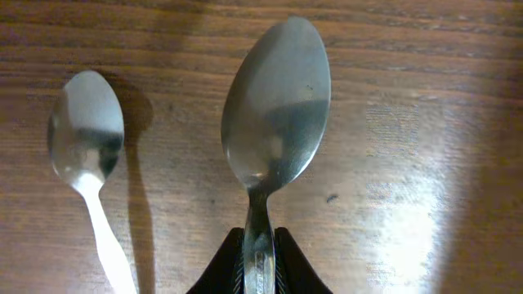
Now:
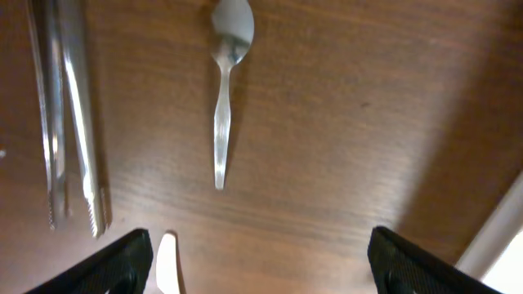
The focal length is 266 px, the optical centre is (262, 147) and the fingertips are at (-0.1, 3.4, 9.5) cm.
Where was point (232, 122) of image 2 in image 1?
[139, 250]
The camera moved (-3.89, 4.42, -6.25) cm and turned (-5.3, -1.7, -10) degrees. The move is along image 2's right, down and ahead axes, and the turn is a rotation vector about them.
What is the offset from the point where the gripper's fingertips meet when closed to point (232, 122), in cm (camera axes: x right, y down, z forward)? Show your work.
Match in image 1: (139, 250)
Lens distortion: small
With the camera's turn undone = (139, 250) rotated by (5.3, 1.7, 10) degrees = (138, 201)
Disparity in x = 138 − 232 = -94 px
Pixels from centre = 138 − 262 = -124 px
Depth = (focal length × move right − pixels from centre × move ahead) / disparity = (266 × (-3.89) − (-124) × (-6.25)) / (-94) = (-1034.74 − 775) / (-94) = -1809.74 / (-94) = 19.3 cm
Right of the camera = (x − centre x) × depth / focal length = (232 − 262) × 19.3 / 266 = -2.2 cm
Down from the camera = (y − centre y) × depth / focal length = (122 − 147) × 19.3 / 266 = -1.8 cm
From the fingertips = (right, down, depth) − fingertips = (-2.2, -1.8, 19.3) − (-0.1, 3.4, 9.5) = (-2.1, -5.2, 9.8) cm
Is that point where the fingertips would close? no
